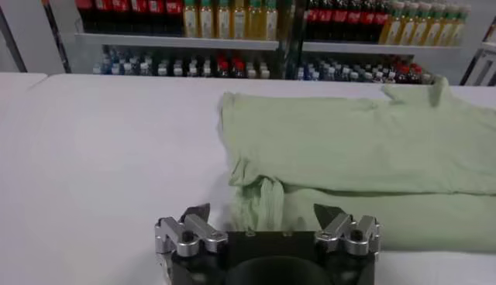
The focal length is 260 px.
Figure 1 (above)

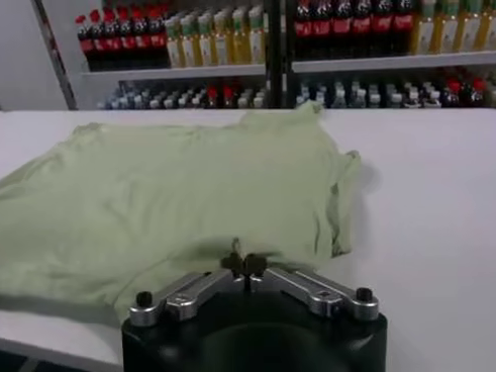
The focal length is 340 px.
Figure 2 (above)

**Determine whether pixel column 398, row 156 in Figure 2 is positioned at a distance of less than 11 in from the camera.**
no

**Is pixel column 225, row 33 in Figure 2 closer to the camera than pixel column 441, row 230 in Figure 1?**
no

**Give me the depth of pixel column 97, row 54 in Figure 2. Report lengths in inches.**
60.1

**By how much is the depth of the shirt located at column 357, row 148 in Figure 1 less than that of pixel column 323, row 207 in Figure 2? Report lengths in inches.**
2.2

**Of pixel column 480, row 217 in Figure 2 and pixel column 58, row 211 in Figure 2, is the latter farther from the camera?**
yes

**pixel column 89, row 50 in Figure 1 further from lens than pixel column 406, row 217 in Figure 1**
yes

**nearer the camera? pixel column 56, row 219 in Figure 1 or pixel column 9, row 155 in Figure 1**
pixel column 56, row 219 in Figure 1

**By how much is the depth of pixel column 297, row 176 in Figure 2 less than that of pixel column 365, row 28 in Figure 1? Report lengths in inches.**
30.1

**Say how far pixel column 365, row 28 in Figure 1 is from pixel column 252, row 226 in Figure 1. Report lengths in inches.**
52.6

